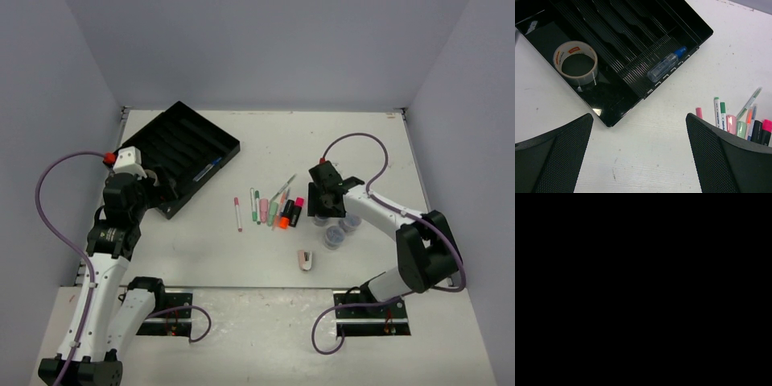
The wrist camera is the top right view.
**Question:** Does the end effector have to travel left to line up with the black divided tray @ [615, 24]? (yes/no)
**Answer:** Yes

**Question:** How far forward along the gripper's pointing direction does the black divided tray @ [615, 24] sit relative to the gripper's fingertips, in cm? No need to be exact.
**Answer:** Approximately 33 cm

